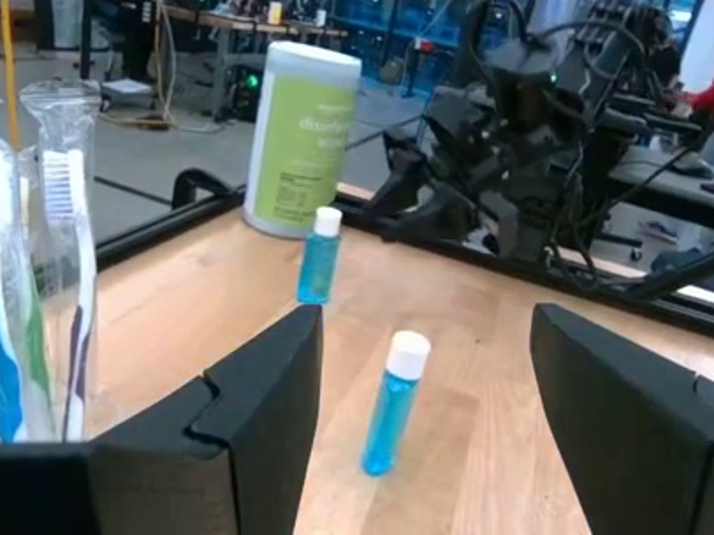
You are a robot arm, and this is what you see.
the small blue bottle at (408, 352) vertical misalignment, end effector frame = Down 12.6cm.
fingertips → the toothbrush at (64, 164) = 19.2cm.
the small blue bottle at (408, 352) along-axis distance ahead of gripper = 18.6cm.
